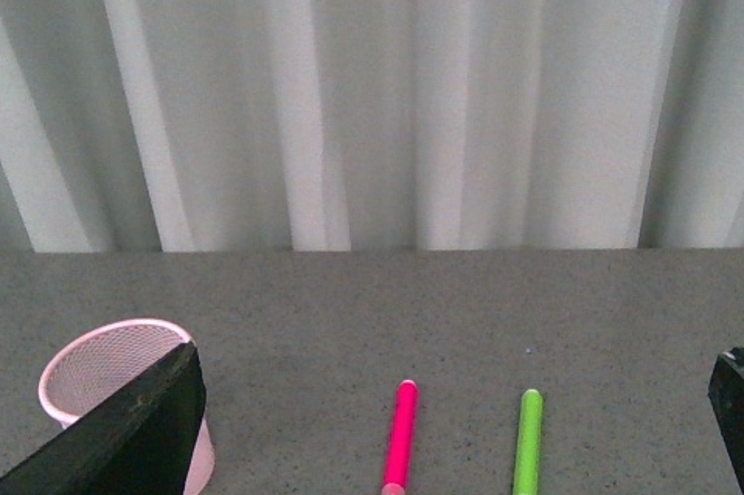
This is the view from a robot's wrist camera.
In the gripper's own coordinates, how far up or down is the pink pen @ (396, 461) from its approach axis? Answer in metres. Move the gripper 0.277 metres down.
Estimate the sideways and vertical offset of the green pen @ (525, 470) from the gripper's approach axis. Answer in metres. It's 0.078 metres right and 0.276 metres down.
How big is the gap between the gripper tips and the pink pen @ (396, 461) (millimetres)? That's about 345 millimetres.
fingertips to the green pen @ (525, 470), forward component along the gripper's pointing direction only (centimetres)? Around 19.7 centimetres to go.
